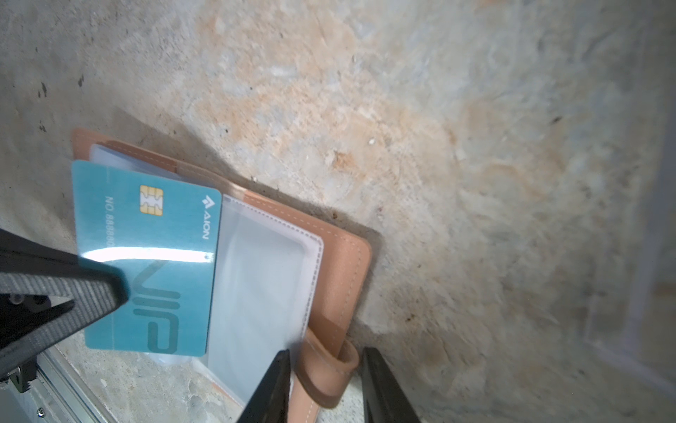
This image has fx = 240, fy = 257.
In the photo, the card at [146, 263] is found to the left of the gripper.
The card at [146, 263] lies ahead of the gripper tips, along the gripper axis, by 3 cm.
